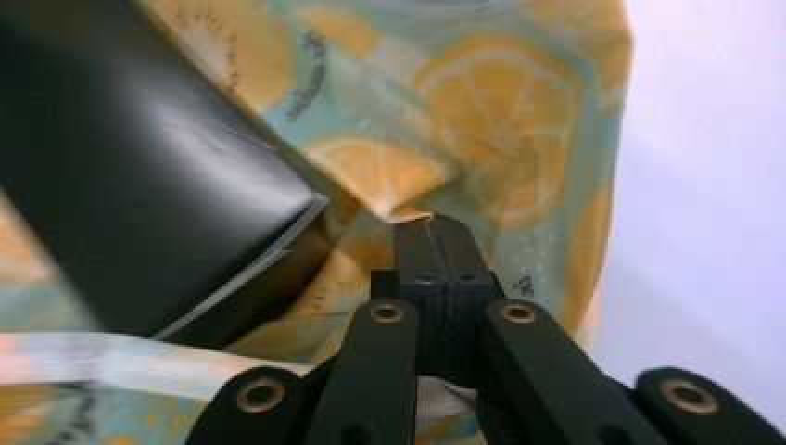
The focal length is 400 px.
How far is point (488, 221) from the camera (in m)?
0.117
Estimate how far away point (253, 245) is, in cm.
8.2
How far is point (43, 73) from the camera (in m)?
0.092
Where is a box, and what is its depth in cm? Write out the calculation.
Location: (139, 186)
Endpoints: (46, 247), (213, 87)
Span in pixels = sqrt((213 - 46)**2 + (247 - 87)**2) = 231 px
Physical span ~ 4.8 cm
Distance from the camera = focal length * physical span / span in pixels = 400 * 4.8 / 231 = 8.3 cm
